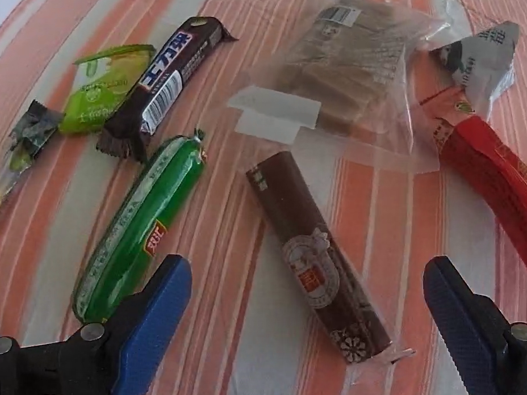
Sharing only one half of the picture, left or right, which half would mostly show the green sausage?
Options: right | left
-> left
Suppose the image is cut down the middle and the two halves trade places. Would the red pack then sit in the right-hand half?
Options: no | yes
-> no
Would turning the camera right swing it away from or toward the green sausage?
Options: toward | away from
-> away from
